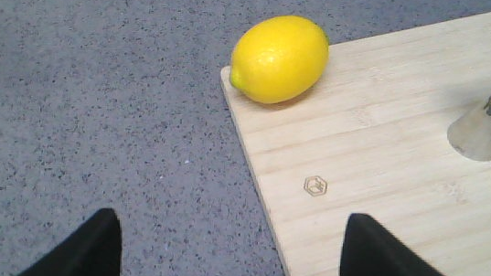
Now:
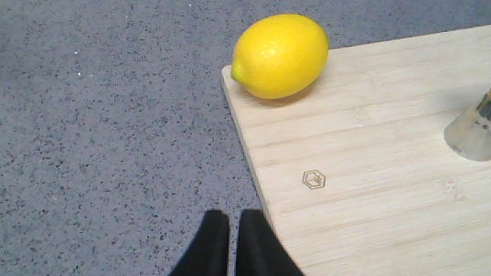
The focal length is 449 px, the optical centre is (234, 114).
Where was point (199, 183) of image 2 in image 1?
[201, 190]
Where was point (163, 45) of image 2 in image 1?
[160, 44]
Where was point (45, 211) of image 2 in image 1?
[49, 224]
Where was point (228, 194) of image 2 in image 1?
[230, 201]
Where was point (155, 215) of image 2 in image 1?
[159, 224]
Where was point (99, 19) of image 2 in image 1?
[94, 17]
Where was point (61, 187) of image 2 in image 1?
[64, 199]
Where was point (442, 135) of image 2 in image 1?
[446, 135]
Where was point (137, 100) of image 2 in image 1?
[136, 104]
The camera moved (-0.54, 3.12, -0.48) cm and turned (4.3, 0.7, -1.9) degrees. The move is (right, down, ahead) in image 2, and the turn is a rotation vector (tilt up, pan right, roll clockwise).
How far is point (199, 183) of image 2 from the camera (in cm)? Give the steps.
Same point in image 1: (201, 190)
Lens distortion: small
Corrected for the turn = (201, 190) rotated by (-4.3, -0.7, 1.9) degrees = (192, 224)
Shift in y = 224 - 183 = 41 px
Pixels from centre = 224 - 114 = 110 px
Depth = (focal length * move down - pixels from centre * move ahead) / shift = (449 * 3.12 - 110 * (-0.48)) / 41 = (1400.88 - (-52.8)) / 41 = 1453.68 / 41 = 35.5 cm
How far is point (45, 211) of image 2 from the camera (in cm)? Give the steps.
Same point in image 1: (49, 224)
Lens distortion: small
Corrected for the turn = (49, 224) rotated by (-4.3, -0.7, 1.9) degrees = (34, 255)
Shift in y = 255 - 211 = 44 px
Pixels from centre = 255 - 114 = 141 px
Depth = (focal length * move down - pixels from centre * move ahead) / shift = (449 * 3.12 - 141 * (-0.48)) / 44 = (1400.88 - (-67.68)) / 44 = 1468.56 / 44 = 33.4 cm
